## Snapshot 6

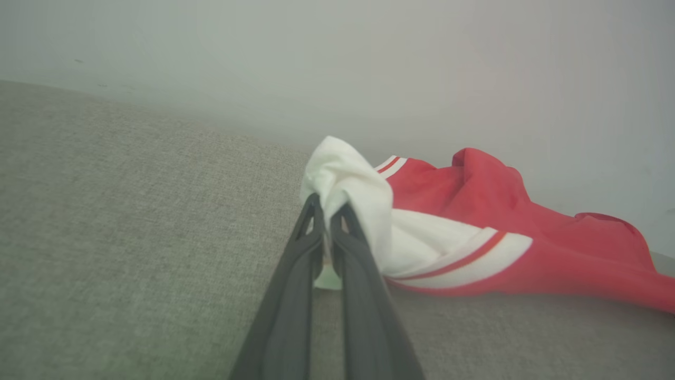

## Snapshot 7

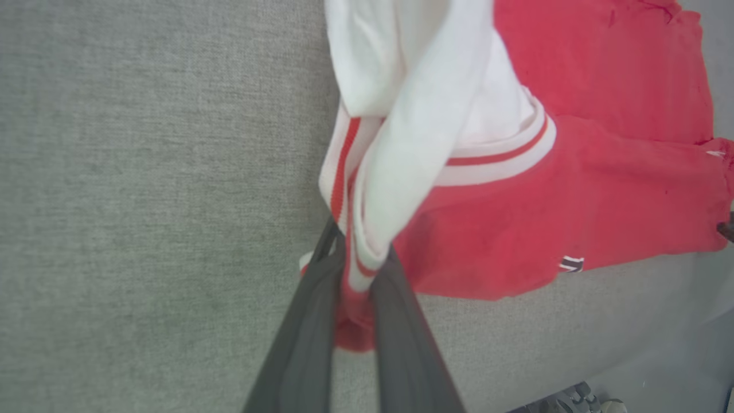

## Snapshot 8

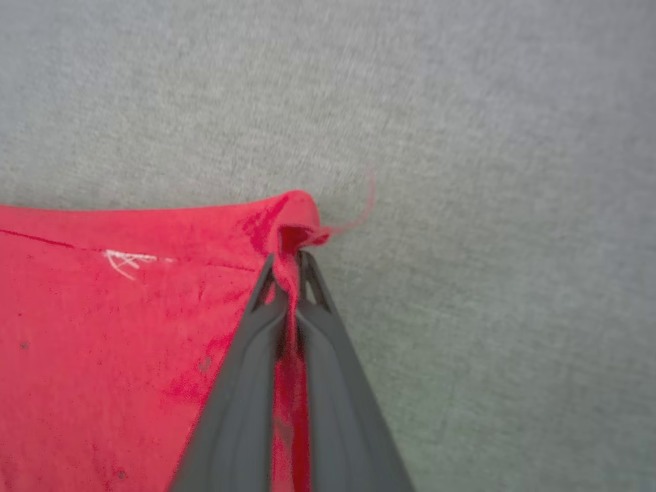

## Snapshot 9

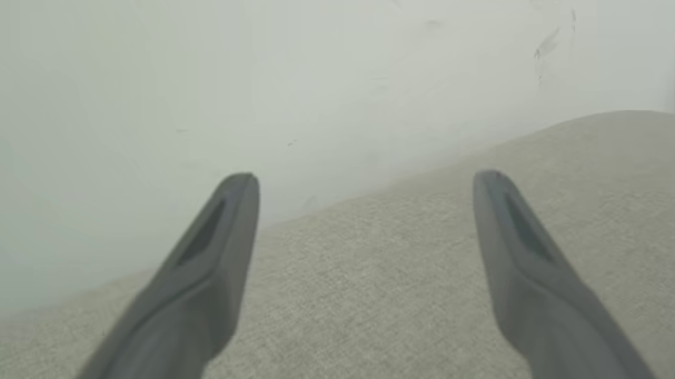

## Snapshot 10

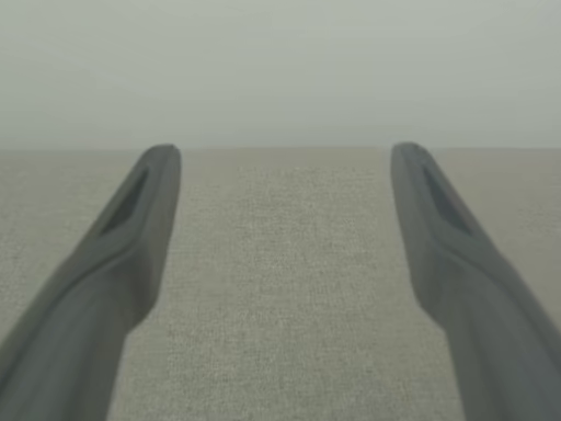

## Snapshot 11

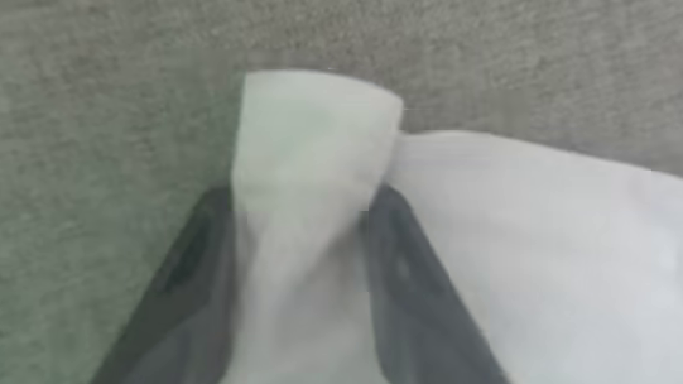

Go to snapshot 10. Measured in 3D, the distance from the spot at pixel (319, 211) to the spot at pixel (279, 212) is 0.03 metres.
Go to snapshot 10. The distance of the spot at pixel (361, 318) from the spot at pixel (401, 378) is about 0.04 metres.
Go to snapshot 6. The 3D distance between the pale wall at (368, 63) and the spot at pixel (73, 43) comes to 0.38 metres.
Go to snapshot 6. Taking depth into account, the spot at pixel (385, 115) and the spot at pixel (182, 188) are 0.29 metres apart.
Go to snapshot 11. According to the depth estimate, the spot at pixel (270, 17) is 0.08 metres from the camera.
